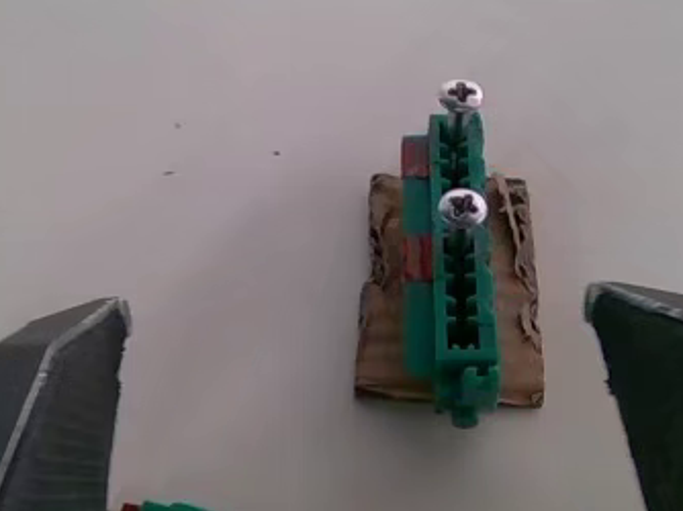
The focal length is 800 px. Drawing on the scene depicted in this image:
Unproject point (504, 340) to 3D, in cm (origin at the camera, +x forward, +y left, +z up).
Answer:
(12.7, -2.5, -1.3)

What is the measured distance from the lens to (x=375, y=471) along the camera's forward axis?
0.382 feet

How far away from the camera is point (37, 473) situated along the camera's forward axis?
0.211 ft

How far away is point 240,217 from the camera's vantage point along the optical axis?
144 millimetres

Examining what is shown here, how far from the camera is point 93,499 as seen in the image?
0.282ft

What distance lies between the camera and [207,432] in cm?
12.0

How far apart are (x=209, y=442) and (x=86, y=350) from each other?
40 millimetres

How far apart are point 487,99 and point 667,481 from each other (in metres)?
0.092

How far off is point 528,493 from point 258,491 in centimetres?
3.8

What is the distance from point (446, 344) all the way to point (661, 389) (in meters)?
0.035

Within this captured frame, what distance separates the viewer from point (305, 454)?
0.387ft

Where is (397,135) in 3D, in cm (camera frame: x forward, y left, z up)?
(15.4, -1.0, 2.3)

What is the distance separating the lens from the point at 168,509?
107mm

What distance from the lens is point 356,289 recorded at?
0.443 feet

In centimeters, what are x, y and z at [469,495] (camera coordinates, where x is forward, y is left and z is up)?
(11.3, -1.8, -3.4)

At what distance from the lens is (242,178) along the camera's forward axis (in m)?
0.150

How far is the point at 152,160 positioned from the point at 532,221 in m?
0.071

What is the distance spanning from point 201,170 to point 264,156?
1.2 centimetres
